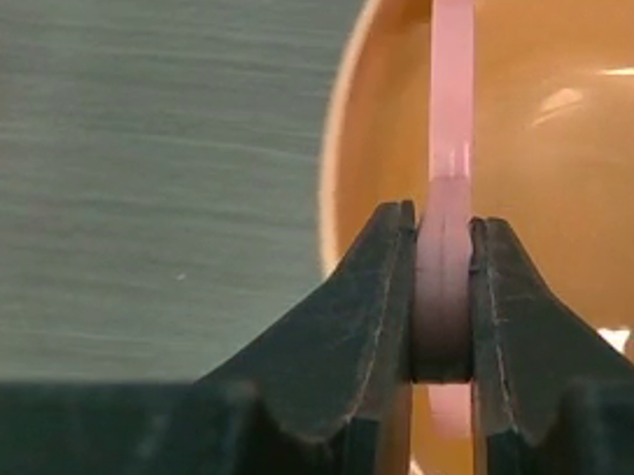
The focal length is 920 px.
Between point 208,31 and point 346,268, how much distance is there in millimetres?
377

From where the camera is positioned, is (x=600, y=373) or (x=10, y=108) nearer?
(x=600, y=373)

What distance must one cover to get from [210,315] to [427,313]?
0.347 meters

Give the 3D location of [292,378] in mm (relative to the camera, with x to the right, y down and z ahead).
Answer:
(-2, 12, 82)

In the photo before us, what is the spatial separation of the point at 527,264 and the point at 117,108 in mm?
385

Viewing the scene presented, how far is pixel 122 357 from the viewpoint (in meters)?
0.463

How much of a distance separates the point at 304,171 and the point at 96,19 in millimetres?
132

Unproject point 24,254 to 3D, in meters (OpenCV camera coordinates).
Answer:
(-0.139, 0.007, 0.471)

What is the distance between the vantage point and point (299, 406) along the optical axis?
7.5 centimetres

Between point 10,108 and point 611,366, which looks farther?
point 10,108

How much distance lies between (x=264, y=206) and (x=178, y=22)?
0.345 ft

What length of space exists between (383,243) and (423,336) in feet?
0.043

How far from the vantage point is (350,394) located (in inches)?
3.01

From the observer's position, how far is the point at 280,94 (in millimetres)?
463

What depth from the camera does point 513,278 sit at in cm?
10.7

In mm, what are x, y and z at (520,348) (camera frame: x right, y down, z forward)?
(19, 10, 86)

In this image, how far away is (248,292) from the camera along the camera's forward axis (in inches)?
18.04

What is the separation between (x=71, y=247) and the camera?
1.539ft

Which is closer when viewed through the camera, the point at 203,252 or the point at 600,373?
the point at 600,373

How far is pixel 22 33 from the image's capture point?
0.479 m

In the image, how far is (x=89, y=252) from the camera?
0.468m
